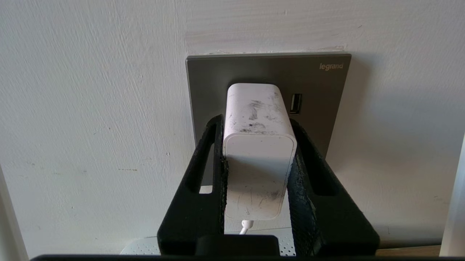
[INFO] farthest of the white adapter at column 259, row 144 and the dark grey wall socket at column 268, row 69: the dark grey wall socket
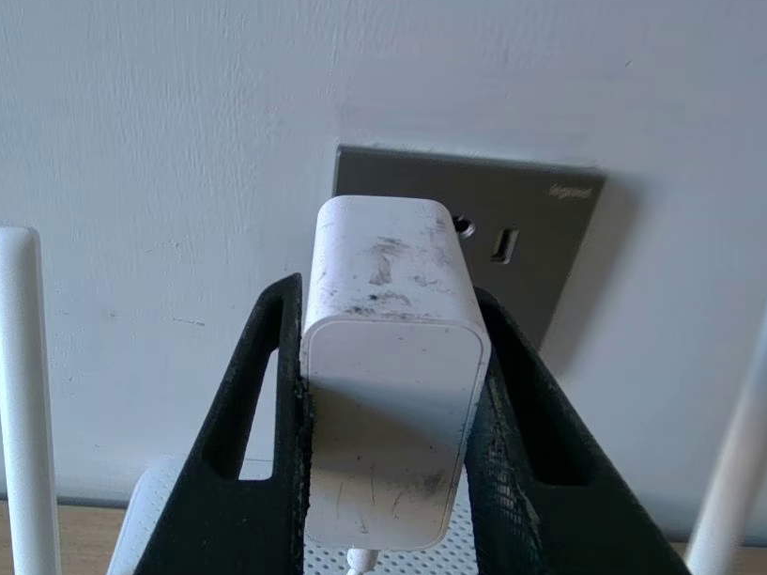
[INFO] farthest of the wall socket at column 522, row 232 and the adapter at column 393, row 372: the wall socket
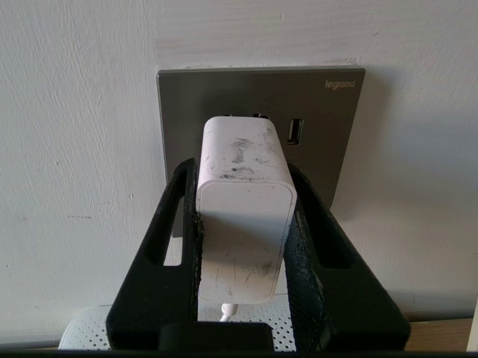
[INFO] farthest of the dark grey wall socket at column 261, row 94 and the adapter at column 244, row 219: the dark grey wall socket
